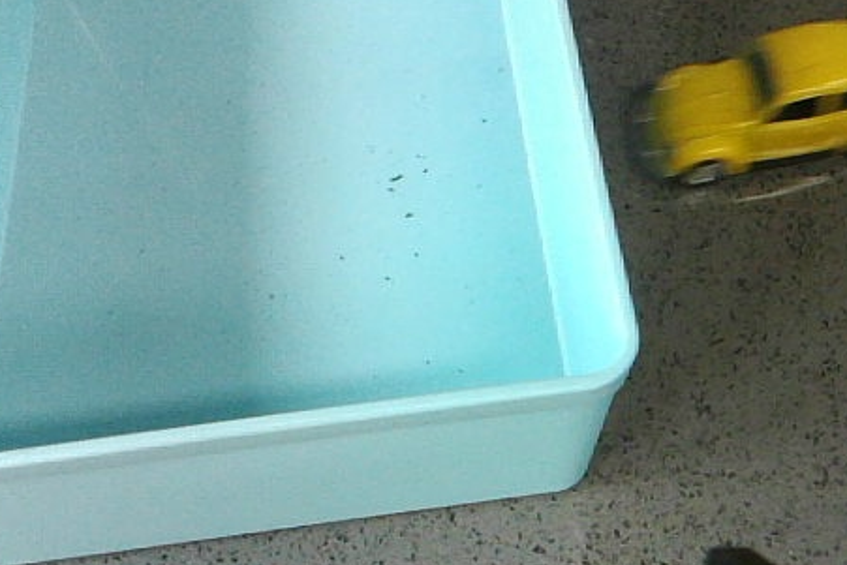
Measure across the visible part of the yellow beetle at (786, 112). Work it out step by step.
True size ≈ 4.6 cm
Endpoints: (771, 34), (795, 156)
Apparent size = sqrt((795 - 771)^2 + (156 - 34)^2) = 124 px
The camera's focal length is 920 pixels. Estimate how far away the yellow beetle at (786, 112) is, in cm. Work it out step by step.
Depth = focal length * true size / apparent size = 920 * 4.6 / 124 = 34.1 cm
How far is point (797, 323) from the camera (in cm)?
34.3
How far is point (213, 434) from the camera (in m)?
0.222
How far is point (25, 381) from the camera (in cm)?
34.2
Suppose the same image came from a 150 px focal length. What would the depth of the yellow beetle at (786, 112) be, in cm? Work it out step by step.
Depth = focal length * true size / apparent size = 150 * 4.6 / 124 = 5.6 cm
